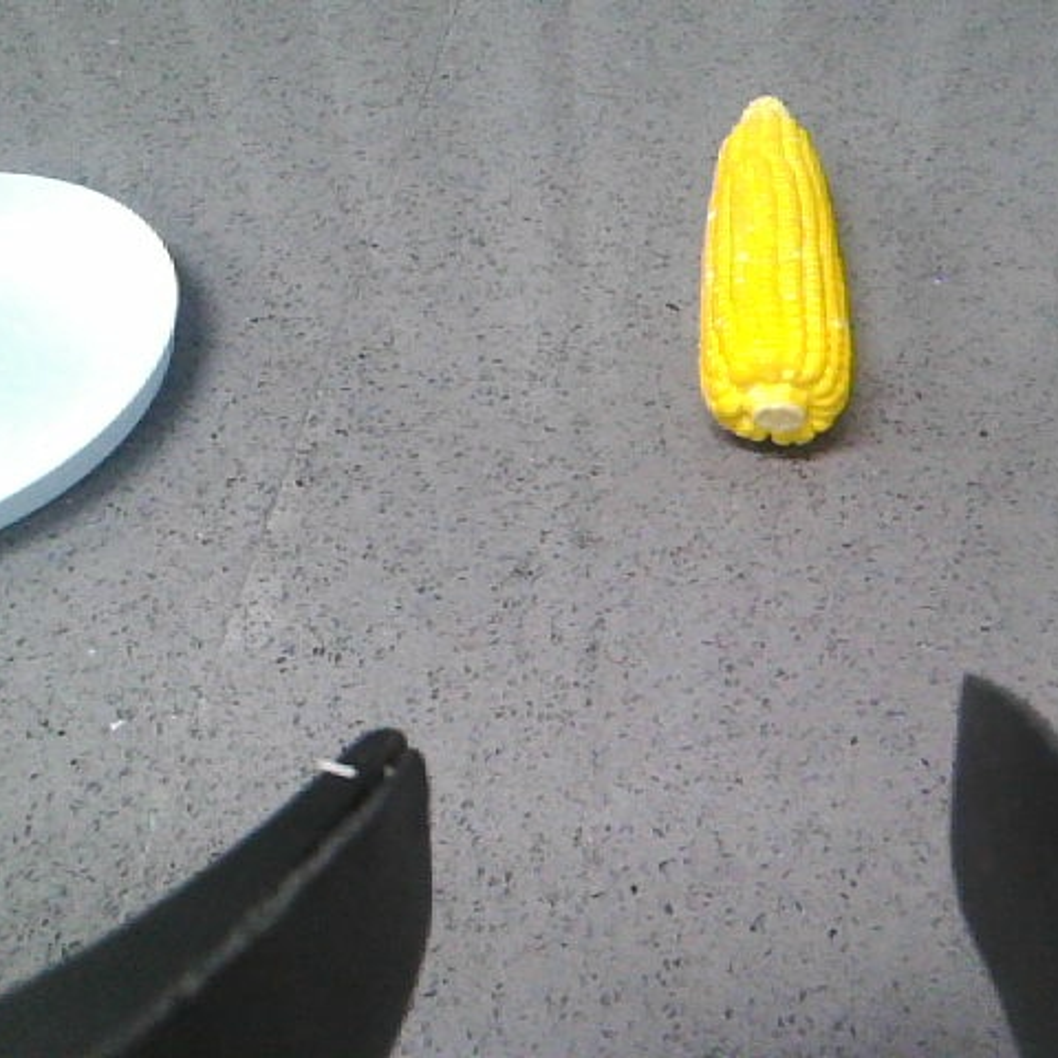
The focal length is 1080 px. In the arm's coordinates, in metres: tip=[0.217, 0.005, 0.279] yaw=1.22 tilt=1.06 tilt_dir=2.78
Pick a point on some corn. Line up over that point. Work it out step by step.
Corn: at (779, 274)
Going straight down, the gripper lands: below the picture
Gap right in the picture ~ 0.032 m
Gap up in the picture ~ 0.244 m
Picture right, in the arm's axes = (cos(yaw), sin(yaw)) = (cos(1.22), sin(1.22)) = (0.344, 0.939)
Picture up, in the arm's axes = (-sin(yaw), cos(yaw)) = (-0.939, 0.344)
Move = gap right * picture right + gap up * picture up = 0.032 * (0.344, 0.939) + 0.244 * (-0.939, 0.344) = (-0.218, 0.114) m
Goal = tip + move = (0.217, 0.005) + (-0.218, 0.114) = (-0.001, 0.119) m
Distance to move = sqrt((-0.218)**2 + 0.114**2) = 0.246 m
Already lined up (within 0.02 m)? 0.246 >= 0.02, so no
